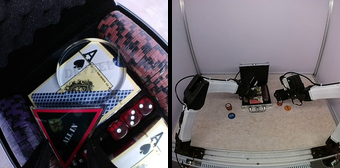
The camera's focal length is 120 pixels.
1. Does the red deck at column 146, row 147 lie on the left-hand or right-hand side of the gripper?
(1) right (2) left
(1)
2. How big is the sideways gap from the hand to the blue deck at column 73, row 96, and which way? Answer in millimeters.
Right by 5 mm.
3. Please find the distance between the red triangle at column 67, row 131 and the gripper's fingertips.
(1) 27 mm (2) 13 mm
(2)
